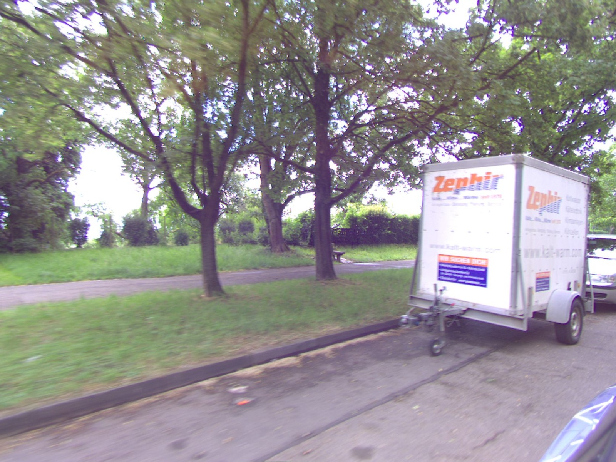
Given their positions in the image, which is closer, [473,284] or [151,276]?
[473,284]

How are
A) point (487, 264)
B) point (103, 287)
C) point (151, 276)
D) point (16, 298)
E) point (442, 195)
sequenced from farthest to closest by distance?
point (151, 276)
point (103, 287)
point (16, 298)
point (442, 195)
point (487, 264)

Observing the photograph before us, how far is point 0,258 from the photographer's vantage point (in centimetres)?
1373

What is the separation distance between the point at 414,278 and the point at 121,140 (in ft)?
22.9

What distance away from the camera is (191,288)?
26.5ft

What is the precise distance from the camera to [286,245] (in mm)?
21990

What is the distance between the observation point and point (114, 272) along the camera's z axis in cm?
1159

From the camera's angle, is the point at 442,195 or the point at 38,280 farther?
the point at 38,280

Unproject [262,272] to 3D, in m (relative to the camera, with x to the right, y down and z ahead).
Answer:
(-1.61, 1.37, 13.23)

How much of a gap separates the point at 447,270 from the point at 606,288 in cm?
413

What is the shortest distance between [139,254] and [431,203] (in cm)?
1277

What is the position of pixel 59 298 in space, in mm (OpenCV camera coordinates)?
(-4990, 1317, 7355)

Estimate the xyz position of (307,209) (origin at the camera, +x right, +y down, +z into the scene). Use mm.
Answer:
(-37, -505, 9392)

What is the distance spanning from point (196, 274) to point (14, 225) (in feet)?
31.3

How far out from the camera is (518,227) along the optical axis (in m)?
4.87

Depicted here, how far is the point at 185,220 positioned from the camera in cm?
2570

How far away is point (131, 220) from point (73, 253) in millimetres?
4713

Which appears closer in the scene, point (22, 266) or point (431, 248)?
point (431, 248)

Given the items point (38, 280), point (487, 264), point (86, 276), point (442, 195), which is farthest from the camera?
point (86, 276)

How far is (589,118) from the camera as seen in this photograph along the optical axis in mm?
13234

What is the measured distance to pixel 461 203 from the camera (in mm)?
5416

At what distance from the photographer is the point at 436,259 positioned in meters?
5.68

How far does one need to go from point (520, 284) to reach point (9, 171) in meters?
18.4
